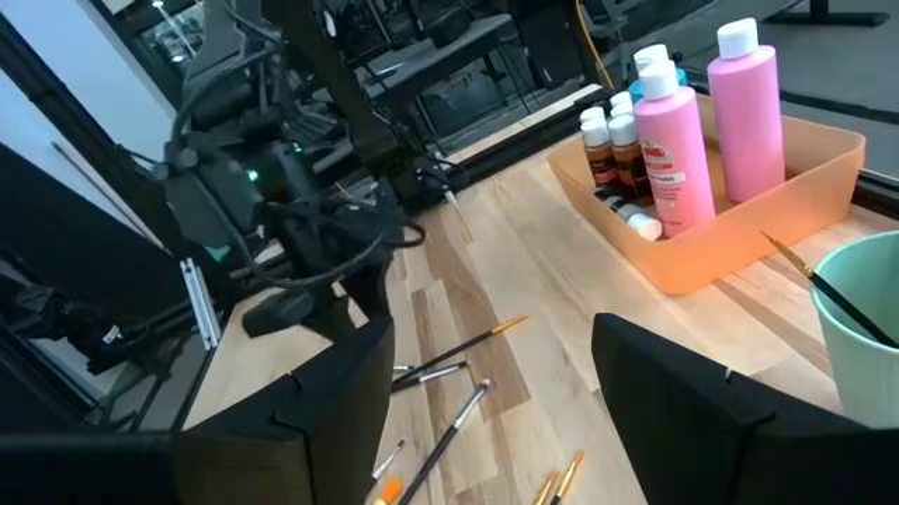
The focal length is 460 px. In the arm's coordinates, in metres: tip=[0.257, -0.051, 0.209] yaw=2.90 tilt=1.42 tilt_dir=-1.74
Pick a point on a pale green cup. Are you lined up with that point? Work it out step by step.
Pale green cup: at (860, 268)
Spot straight below the gripper: below the picture
Offset right in the picture ≈ 0.153 m
Offset up in the picture ≈ 0.111 m
Picture right, in the arm's axes = (cos(yaw), sin(yaw)) = (cos(2.90), sin(2.90)) = (-0.971, 0.239)
Picture up, in the arm's axes = (-sin(yaw), cos(yaw)) = (-0.239, -0.971)
Move = offset right · picture right + offset up · picture up = 0.153 · (-0.971, 0.239) + 0.111 · (-0.239, -0.971) = (-0.175, -0.071) m
Target = tip + move = (0.257, -0.051) + (-0.175, -0.071) = (0.082, -0.122) m
Distance to move = √((-0.175)² + (-0.071)²) = 0.189 m
Lined up (within 0.02 m)? 0.189 ≥ 0.02, so no
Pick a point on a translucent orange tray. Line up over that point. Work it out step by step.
Translucent orange tray: at (681, 261)
Spot straight below the gripper: below the picture
Offset right in the picture ≈ 0.101 m
Offset up in the picture ≈ 0.226 m
Picture right, in the arm's axes = (cos(yaw), sin(yaw)) = (cos(2.90), sin(2.90)) = (-0.971, 0.239)
Picture up, in the arm's axes = (-sin(yaw), cos(yaw)) = (-0.239, -0.971)
Move = offset right · picture right + offset up · picture up = 0.101 · (-0.971, 0.239) + 0.226 · (-0.239, -0.971) = (-0.152, -0.195) m
Target = tip + move = (0.257, -0.051) + (-0.152, -0.195) = (0.105, -0.246) m
Distance to move = √((-0.152)² + (-0.195)²) = 0.247 m
Lined up before moving (within 0.02 m)? 0.247 ≥ 0.02, so no
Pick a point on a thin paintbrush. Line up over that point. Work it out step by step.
Thin paintbrush: at (816, 279)
Spot straight below the gripper: below the picture
Offset right in the picture ≈ 0.125 m
Offset up in the picture ≈ 0.097 m
Picture right, in the arm's axes = (cos(yaw), sin(yaw)) = (cos(2.90), sin(2.90)) = (-0.971, 0.239)
Picture up, in the arm's axes = (-sin(yaw), cos(yaw)) = (-0.239, -0.971)
Move = offset right · picture right + offset up · picture up = 0.125 · (-0.971, 0.239) + 0.097 · (-0.239, -0.971) = (-0.145, -0.064) m
Target = tip + move = (0.257, -0.051) + (-0.145, -0.064) = (0.112, -0.115) m
Distance to move = √((-0.145)² + (-0.064)²) = 0.158 m
Lined up before moving (within 0.02 m)? 0.158 ≥ 0.02, so no
